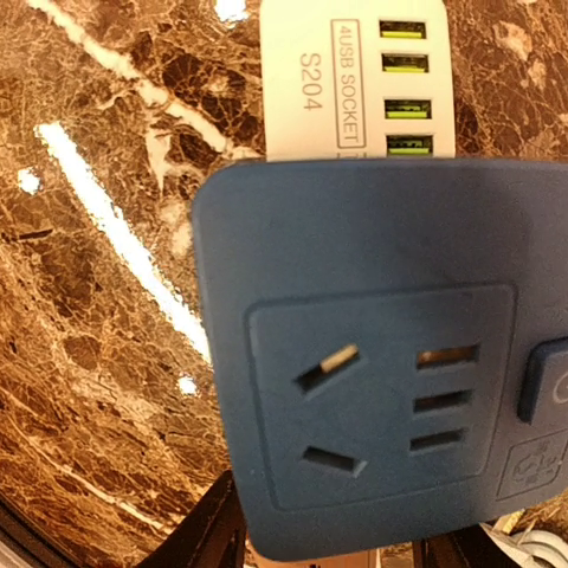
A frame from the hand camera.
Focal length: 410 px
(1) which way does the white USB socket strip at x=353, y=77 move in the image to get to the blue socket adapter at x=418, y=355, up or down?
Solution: down
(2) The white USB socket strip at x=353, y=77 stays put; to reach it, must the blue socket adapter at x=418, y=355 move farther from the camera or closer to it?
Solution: farther
